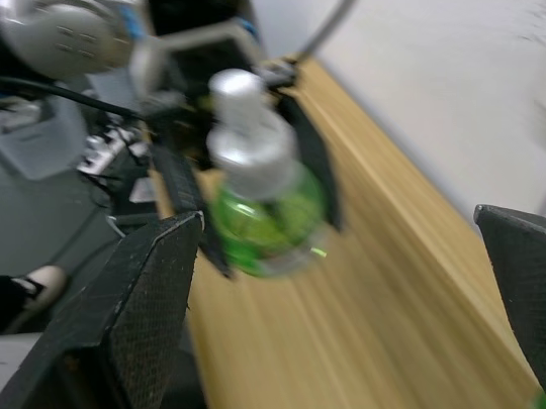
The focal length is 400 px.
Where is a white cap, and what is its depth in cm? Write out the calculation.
Pixel: (252, 142)
Edge pixels: (210, 154), (280, 117)
Span in pixels = √((280 − 210)² + (154 − 117)²) = 79 px
True span ≈ 2.7 cm
Distance = focal length × true span / span in pixels = 400 × 2.7 / 79 = 13.7 cm
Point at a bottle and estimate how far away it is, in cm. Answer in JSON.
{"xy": [268, 213], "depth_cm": 14.8}
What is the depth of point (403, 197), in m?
0.397
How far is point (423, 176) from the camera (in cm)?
41.3
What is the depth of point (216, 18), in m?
0.168
